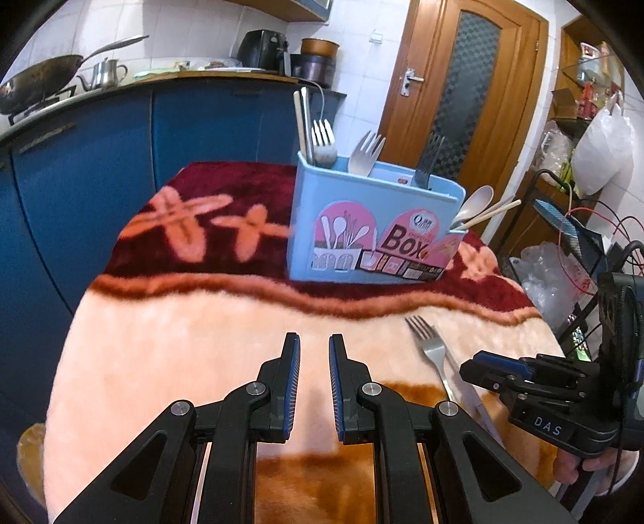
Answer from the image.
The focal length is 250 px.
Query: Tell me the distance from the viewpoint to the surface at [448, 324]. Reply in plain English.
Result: 22.2 cm or so.
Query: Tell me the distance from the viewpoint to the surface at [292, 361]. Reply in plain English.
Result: 9.6 cm or so.
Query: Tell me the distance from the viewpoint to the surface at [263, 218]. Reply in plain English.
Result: 29.8 cm or so.
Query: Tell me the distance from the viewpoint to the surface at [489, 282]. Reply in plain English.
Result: 29.4 cm or so.
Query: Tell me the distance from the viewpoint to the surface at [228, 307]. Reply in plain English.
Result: 19.2 cm or so.
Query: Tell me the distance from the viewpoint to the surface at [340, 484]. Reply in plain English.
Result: 11.0 cm or so.
